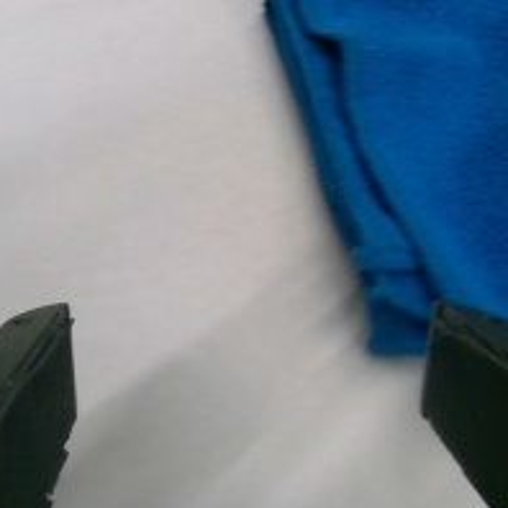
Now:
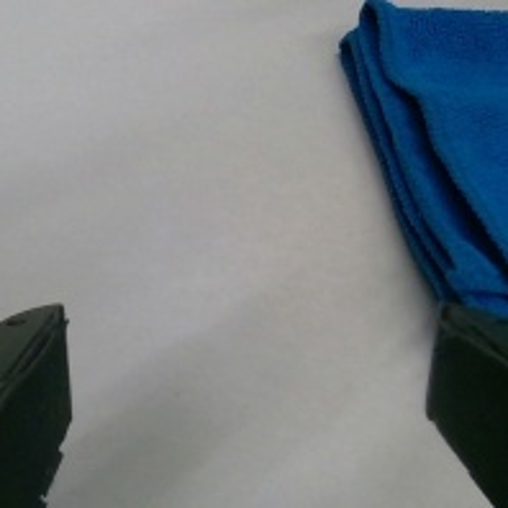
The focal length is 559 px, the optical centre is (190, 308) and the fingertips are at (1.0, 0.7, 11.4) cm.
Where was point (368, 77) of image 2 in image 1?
[289, 36]
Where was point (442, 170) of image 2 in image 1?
[354, 132]
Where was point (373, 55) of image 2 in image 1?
[292, 9]
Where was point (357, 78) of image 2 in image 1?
[280, 37]
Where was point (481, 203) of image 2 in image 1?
[385, 167]
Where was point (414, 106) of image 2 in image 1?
[338, 64]
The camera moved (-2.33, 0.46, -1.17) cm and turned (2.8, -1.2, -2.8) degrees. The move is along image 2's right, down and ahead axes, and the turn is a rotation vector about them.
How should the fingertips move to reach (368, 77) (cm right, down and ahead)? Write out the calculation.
Same point in image 1: (289, 36)
Lens distortion: small
Without the rotation = (289, 36) rotated by (-2.8, 1.2, 2.8) degrees = (311, 73)
Parallax in x = 311 − 368 = -57 px
Pixels from centre = 311 − 190 = 121 px
Depth = (focal length × move right − pixels from centre × move ahead) ÷ parallax = (559 × (-2.33) − 121 × (-1.17)) ÷ (-57) = (-1302.47 − (-141.57)) ÷ (-57) = -1160.9 ÷ (-57) = 20.4 cm
Right of the camera = (x − centre x) × depth ÷ focal length = (368 − 190) × 20.4 ÷ 559 = 6.5 cm
Down from the camera = (y − centre y) × depth ÷ focal length = (77 − 308) × 20.4 ÷ 559 = -8.4 cm
From the fingertips = (right, down, depth) − fingertips = (6.5, -8.4, 20.4) − (1.0, 0.7, 11.4) = (5.5, -9.1, 9.0) cm
Is that point where the fingertips would close? no
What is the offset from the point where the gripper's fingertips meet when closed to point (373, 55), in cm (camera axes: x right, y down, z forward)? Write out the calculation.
Same point in image 1: (292, 9)
Lens distortion: small
Without the rotation = (292, 9) rotated by (-2.8, 1.2, 2.8) degrees = (315, 48)
Parallax in x = 315 − 373 = -58 px
Pixels from centre = 315 − 190 = 125 px
Depth = (focal length × move right − pixels from centre × move ahead) ÷ parallax = (559 × (-2.33) − 125 × (-1.17)) ÷ (-58) = (-1302.47 − (-146.25)) ÷ (-58) = -1156.22 ÷ (-58) = 19.9 cm
Right of the camera = (x − centre x) × depth ÷ focal length = (373 − 190) × 19.9 ÷ 559 = 6.5 cm
Down from the camera = (y − centre y) × depth ÷ focal length = (55 − 308) × 19.9 ÷ 559 = -9.0 cm
From the fingertips = (right, down, depth) − fingertips = (6.5, -9.0, 19.9) − (1.0, 0.7, 11.4) = (5.5, -9.7, 8.5) cm
Is that point where the fingertips would close? no
